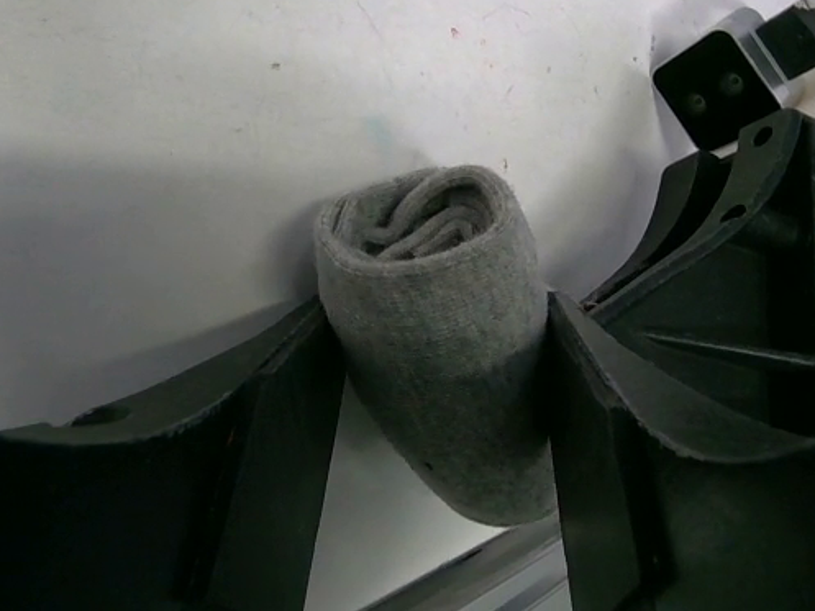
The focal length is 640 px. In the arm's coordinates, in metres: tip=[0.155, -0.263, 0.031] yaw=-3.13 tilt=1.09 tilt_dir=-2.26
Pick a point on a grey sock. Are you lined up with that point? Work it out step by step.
Grey sock: pixel (433, 298)
Going straight down, the gripper lands at: (381, 287)
Gap right in the image ≈ -0.027 m (measured in the arm's xy plane; from this camera angle, the point appears right of the landing spot)
Gap up in the image ≈ 0.009 m
Image right, in the arm's axes = (cos(yaw), sin(yaw)) = (cos(-3.13), sin(-3.13)) = (-1.000, -0.012)
Image up, in the arm's axes = (-sin(yaw), cos(yaw)) = (0.012, -1.000)
Move = gap right * image right + gap up * image up = -0.027 * (-1.000, -0.012) + 0.009 * (0.012, -1.000) = (0.027, -0.009) m
Target = tip + move = (0.155, -0.263) + (0.027, -0.009) = (0.182, -0.272) m
Length of the move = sqrt(0.027^2 + (-0.009)^2) = 0.028 m
Lined up (within 0.02 m)? 0.028 >= 0.02, so no
